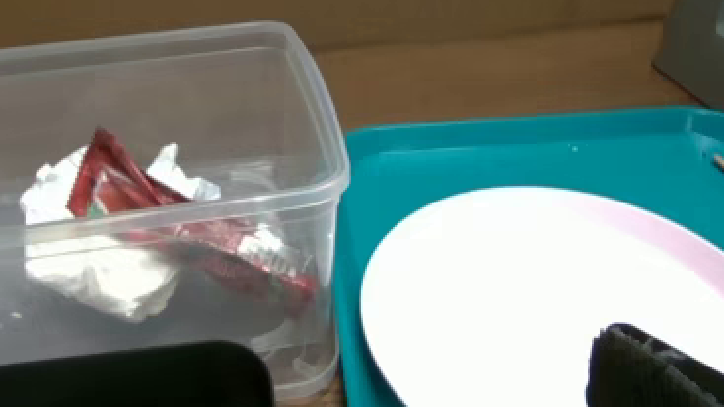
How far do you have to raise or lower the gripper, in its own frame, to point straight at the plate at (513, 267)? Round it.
down 0.14 m
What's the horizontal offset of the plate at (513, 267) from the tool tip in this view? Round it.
right 0.12 m
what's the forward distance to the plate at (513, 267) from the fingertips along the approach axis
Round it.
approx. 0.20 m
